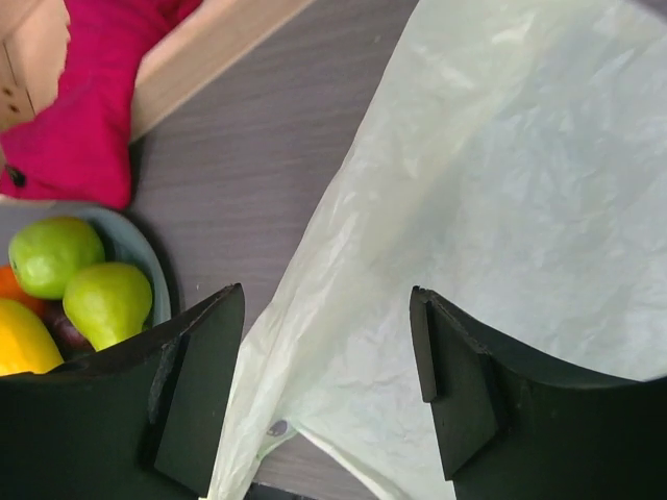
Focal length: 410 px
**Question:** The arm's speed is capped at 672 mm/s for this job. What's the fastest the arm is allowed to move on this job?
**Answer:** The arm may move at up to 672 mm/s.

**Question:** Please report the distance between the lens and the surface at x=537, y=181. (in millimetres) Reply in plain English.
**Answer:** The z-distance from the camera to the surface at x=537, y=181 is 268 mm.

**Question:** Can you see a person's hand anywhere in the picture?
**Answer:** No, there's no human hand in view.

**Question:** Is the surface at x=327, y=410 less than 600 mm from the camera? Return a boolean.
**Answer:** True

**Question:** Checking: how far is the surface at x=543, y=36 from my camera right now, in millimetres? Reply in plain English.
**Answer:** Looking through the camera, the surface at x=543, y=36 is about 255 mm away.

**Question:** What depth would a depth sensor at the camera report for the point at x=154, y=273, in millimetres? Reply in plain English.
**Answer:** In camera coordinates, the point at x=154, y=273 has a depth of 377 mm.

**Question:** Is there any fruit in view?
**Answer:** Yes, on the left side

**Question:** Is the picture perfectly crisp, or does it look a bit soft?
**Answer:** A bit soft

